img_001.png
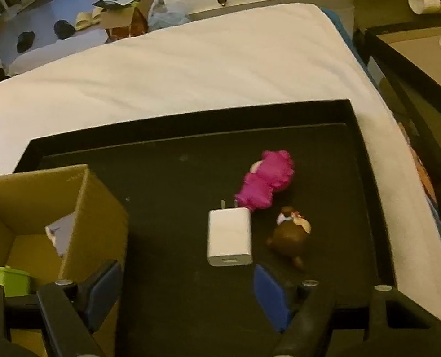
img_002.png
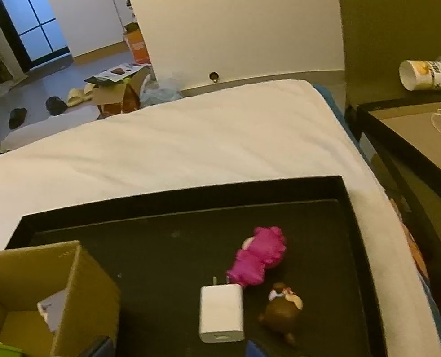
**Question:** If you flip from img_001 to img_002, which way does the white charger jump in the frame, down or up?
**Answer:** down

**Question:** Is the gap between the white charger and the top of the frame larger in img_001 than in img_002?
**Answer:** no

